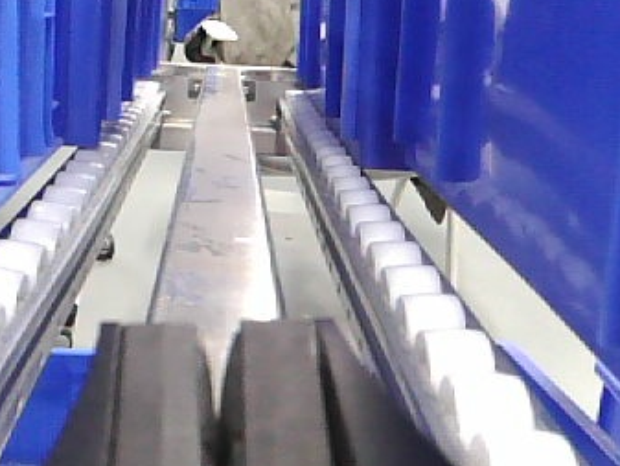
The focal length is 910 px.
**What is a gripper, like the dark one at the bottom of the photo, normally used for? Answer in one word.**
Grasping

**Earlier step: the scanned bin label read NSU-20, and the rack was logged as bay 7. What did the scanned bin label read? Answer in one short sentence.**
The scanned bin label read NSU-20.

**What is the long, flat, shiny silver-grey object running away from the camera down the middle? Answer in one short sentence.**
It is a long metal bar or strip.

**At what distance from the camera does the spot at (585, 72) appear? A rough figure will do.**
0.30m

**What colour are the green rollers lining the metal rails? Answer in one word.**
White

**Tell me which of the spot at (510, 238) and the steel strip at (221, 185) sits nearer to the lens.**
The spot at (510, 238)

